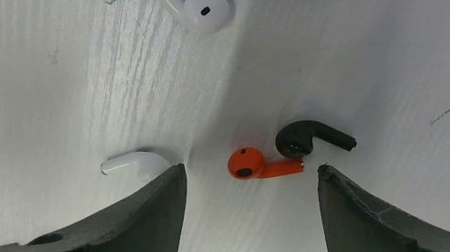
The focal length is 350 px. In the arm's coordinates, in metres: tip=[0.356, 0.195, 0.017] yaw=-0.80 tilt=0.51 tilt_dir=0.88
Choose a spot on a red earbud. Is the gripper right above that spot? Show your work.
Red earbud: pixel (247, 164)
Going straight down, the gripper lands at: (251, 172)
Gap right in the image ≈ -0.001 m
Gap up in the image ≈ 0.004 m
Image right, in the arm's axes = (cos(yaw), sin(yaw)) = (cos(-0.80), sin(-0.80)) = (0.697, -0.717)
Image up, in the arm's axes = (-sin(yaw), cos(yaw)) = (0.717, 0.697)
Move = gap right * image right + gap up * image up = -0.001 * (0.697, -0.717) + 0.004 * (0.717, 0.697) = (0.002, 0.004) m
New position = tip + move = (0.356, 0.195) + (0.002, 0.004) = (0.358, 0.199) m
Distance to move = sqrt(0.002^2 + 0.004^2) = 0.004 m
Lined up (within 0.02 m)? 0.004 < 0.02, so yes
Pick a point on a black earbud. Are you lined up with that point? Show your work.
Black earbud: pixel (295, 137)
Going straight down, the gripper lands at: (251, 172)
Gap right in the image ≈ 0.017 m
Gap up in the image ≈ 0.017 m
Image right, in the arm's axes = (cos(yaw), sin(yaw)) = (cos(-0.80), sin(-0.80)) = (0.697, -0.717)
Image up, in the arm's axes = (-sin(yaw), cos(yaw)) = (0.717, 0.697)
Move = gap right * image right + gap up * image up = 0.017 * (0.697, -0.717) + 0.017 * (0.717, 0.697) = (0.024, 0.000) m
New position = tip + move = (0.356, 0.195) + (0.024, 0.000) = (0.380, 0.195) m
Distance to move = sqrt(0.024^2 + 0.000^2) = 0.024 m
Lined up (within 0.02 m)? 0.024 >= 0.02, so no
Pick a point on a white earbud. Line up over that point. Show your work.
White earbud: pixel (205, 13)
Going straight down, the gripper lands at: (251, 172)
Gap right in the image ≈ -0.015 m
Gap up in the image ≈ 0.063 m
Image right, in the arm's axes = (cos(yaw), sin(yaw)) = (cos(-0.80), sin(-0.80)) = (0.697, -0.717)
Image up, in the arm's axes = (-sin(yaw), cos(yaw)) = (0.717, 0.697)
Move = gap right * image right + gap up * image up = -0.015 * (0.697, -0.717) + 0.063 * (0.717, 0.697) = (0.035, 0.055) m
New position = tip + move = (0.356, 0.195) + (0.035, 0.055) = (0.391, 0.250) m
Distance to move = sqrt(0.035^2 + 0.055^2) = 0.065 m
Lined up to begin with (within 0.02 m)? 0.065 >= 0.02, so no
